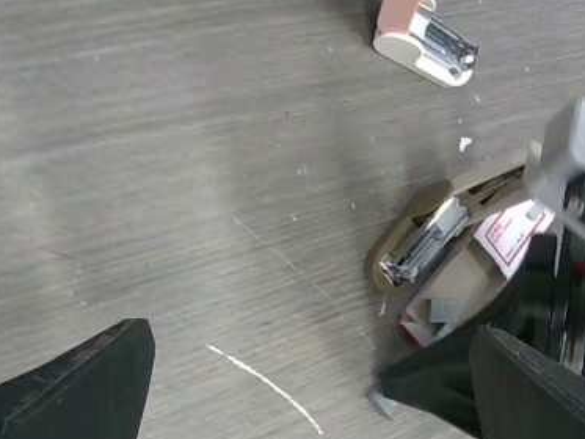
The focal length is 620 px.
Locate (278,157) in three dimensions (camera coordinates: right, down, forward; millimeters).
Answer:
(-7, -29, 299)

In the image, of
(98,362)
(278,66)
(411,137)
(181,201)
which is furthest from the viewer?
(411,137)

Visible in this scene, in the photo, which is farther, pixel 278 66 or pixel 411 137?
pixel 411 137

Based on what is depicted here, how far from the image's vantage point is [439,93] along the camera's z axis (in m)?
0.342

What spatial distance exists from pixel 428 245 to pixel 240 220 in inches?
3.93

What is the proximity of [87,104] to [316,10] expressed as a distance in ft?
0.394

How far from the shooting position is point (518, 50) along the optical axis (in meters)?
0.369

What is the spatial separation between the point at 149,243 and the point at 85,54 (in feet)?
0.269

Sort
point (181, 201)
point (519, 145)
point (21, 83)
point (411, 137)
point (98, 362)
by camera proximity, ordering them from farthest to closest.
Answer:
point (519, 145), point (411, 137), point (181, 201), point (21, 83), point (98, 362)

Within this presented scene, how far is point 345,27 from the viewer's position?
0.315m

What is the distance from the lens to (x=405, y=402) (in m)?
0.314

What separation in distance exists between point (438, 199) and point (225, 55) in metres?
0.127

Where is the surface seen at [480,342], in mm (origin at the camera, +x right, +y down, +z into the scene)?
(43, 28, 137)

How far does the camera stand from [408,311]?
32.9 centimetres

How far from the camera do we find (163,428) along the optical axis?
0.895ft

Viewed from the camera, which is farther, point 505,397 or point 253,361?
point 253,361

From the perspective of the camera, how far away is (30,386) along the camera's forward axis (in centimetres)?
9.9

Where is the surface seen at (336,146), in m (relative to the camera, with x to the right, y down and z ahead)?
(0.022, -0.036, 0.313)

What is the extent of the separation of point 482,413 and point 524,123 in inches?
10.90

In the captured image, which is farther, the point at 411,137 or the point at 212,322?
the point at 411,137

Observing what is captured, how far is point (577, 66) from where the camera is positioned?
1.287 ft

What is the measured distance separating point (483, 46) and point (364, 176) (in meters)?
0.112

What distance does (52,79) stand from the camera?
0.254 meters
